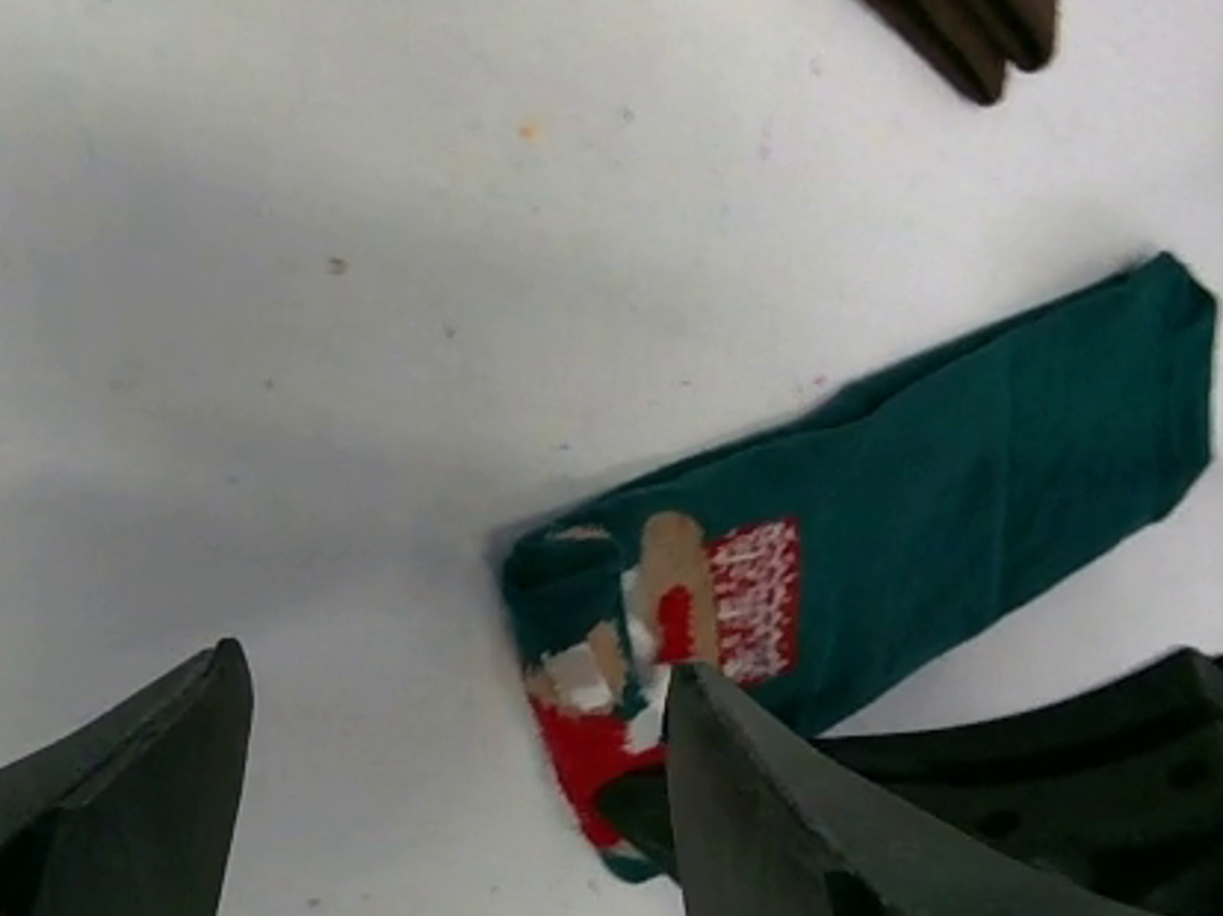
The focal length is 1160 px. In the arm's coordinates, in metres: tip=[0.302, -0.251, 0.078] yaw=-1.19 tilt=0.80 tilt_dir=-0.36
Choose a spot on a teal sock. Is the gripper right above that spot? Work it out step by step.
Teal sock: pixel (816, 556)
Spot straight below the gripper: (246, 538)
Offset right in the image ≈ 0.133 m
Offset up in the image ≈ -0.024 m
Image right, in the arm's axes = (cos(yaw), sin(yaw)) = (cos(-1.19), sin(-1.19)) = (0.372, -0.928)
Image up, in the arm's axes = (-sin(yaw), cos(yaw)) = (0.928, 0.372)
Move = offset right * image right + offset up * image up = 0.133 * (0.372, -0.928) + (-0.024) * (0.928, 0.372) = (0.027, -0.132) m
Goal = tip + move = (0.302, -0.251) + (0.027, -0.132) = (0.329, -0.383) m
Length of the move = sqrt(0.027^2 + (-0.132)^2) = 0.135 m
Lined up (within 0.02 m)? 0.135 >= 0.02, so no
